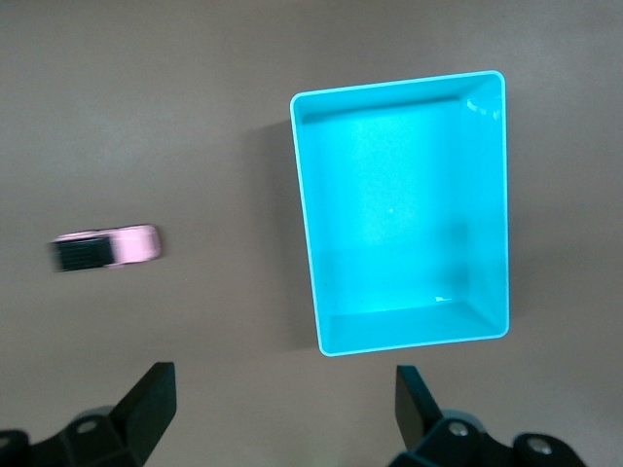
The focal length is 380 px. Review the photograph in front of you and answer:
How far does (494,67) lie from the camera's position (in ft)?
1.635

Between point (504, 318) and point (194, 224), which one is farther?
point (194, 224)

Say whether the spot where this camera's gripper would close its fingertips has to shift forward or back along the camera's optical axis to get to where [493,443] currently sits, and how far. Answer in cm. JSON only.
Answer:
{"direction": "back", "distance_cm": 5.8}

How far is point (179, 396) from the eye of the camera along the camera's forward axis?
0.584 meters

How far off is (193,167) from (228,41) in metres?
0.173

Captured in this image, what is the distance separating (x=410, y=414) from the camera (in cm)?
12.5

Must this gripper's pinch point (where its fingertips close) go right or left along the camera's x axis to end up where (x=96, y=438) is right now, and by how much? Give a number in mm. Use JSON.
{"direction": "left", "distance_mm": 48}

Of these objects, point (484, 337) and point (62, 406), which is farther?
point (62, 406)

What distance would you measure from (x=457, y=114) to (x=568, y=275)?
29.0 centimetres

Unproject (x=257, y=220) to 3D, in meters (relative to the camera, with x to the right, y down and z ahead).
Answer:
(-0.080, -0.021, 0.535)

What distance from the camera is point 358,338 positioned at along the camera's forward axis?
496 mm

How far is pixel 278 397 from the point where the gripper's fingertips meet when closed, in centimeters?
46.5

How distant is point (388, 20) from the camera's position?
0.487 m

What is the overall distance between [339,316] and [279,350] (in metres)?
0.105

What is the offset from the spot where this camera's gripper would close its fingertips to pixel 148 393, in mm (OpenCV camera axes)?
(-45, -6, -38)

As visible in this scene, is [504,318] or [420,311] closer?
[504,318]

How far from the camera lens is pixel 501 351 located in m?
0.571

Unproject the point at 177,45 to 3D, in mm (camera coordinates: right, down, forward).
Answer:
(-179, -250, 492)

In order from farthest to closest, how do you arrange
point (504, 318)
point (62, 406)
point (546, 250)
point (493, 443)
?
point (62, 406) → point (546, 250) → point (504, 318) → point (493, 443)

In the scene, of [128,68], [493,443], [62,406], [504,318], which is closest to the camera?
[493,443]

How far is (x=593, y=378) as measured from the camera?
0.578 m

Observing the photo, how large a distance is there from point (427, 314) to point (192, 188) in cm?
37.8

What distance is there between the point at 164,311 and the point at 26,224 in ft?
0.758

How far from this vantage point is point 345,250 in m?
0.545

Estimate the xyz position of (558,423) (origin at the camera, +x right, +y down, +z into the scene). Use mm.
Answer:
(388, 300, 592)

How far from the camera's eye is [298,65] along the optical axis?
1.631 feet

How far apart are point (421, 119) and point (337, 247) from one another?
21.1 centimetres
